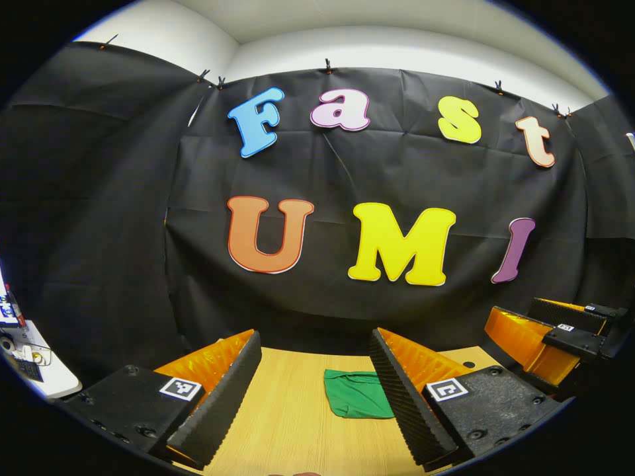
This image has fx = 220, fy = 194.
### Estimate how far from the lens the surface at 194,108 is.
608 millimetres.

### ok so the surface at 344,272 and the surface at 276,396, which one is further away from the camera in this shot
The surface at 344,272.

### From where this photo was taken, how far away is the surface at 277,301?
662 millimetres.

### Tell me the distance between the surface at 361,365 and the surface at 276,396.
294 millimetres.

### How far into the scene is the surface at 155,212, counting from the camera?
584 millimetres.

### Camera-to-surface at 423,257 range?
599 millimetres.

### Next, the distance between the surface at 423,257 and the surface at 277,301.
501 millimetres.

